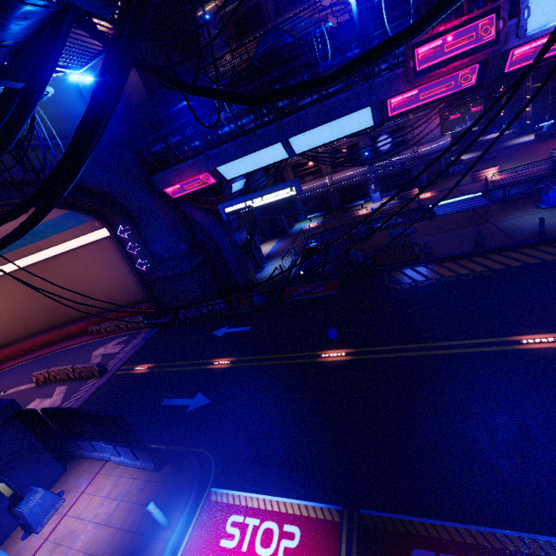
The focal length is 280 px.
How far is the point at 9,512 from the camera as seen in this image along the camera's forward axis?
997cm

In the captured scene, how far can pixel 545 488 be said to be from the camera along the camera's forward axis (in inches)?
254

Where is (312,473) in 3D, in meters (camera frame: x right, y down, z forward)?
(1.05, 5.98, 8.48)

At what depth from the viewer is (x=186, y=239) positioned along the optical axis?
2184cm

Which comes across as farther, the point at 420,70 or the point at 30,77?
the point at 420,70

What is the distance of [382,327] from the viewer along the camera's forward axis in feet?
43.9

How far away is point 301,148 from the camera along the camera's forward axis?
1655cm

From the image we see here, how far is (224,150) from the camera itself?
17016 millimetres

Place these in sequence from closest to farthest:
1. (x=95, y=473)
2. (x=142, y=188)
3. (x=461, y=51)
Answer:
1. (x=95, y=473)
2. (x=461, y=51)
3. (x=142, y=188)

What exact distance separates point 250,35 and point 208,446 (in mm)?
41196

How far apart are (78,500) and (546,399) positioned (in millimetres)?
16011

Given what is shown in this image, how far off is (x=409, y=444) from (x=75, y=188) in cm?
2147

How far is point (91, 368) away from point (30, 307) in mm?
14004

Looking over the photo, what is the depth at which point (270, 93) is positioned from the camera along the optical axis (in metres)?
3.11

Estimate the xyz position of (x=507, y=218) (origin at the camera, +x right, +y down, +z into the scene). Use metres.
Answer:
(15.46, -4.00, 18.70)

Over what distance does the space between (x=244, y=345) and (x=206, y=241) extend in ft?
33.9

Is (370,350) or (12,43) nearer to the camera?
(12,43)

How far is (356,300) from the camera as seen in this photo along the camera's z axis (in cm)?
1634

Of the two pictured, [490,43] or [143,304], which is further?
[143,304]

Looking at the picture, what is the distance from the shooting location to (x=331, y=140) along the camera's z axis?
1608 cm

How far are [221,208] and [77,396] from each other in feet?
48.1

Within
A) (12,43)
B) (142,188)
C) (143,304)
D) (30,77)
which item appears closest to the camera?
(12,43)

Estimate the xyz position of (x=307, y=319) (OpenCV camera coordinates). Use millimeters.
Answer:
(1754, 2414, 16266)
